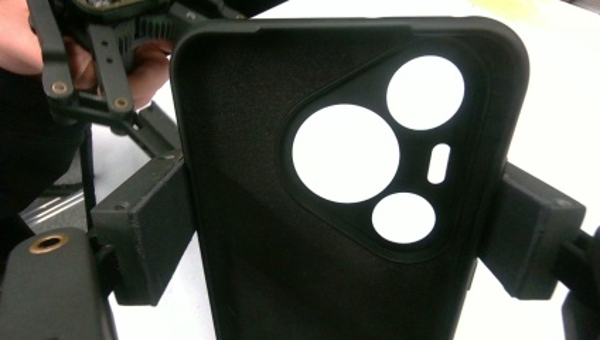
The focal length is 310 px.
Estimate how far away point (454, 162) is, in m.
0.078
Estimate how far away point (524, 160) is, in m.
0.253
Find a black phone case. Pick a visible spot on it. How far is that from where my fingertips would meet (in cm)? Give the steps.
Where the fingertips would meet: pixel (323, 187), depth ≈ 11.2 cm
Black phone case: pixel (312, 279), depth ≈ 8.9 cm
Forward = object depth − fingertip depth = 8.9 − 11.2 = -2.3 cm
Right of the fingertips ≈ -0.5 cm
Down from the fingertips ≈ 2.5 cm
Distance = √(forward² + right² + down²) = √((-2.3)² + (-0.5)² + 2.5²) = 3.4 cm
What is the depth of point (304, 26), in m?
0.071
